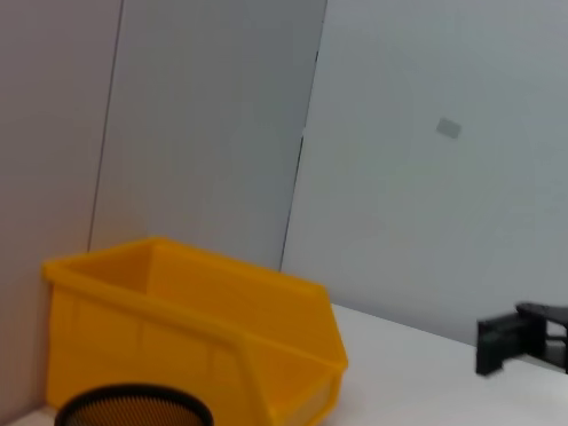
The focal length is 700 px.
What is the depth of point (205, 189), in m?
0.762
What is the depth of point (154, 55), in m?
0.626
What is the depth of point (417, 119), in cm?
94.8
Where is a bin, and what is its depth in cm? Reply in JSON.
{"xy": [195, 340], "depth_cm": 50.3}
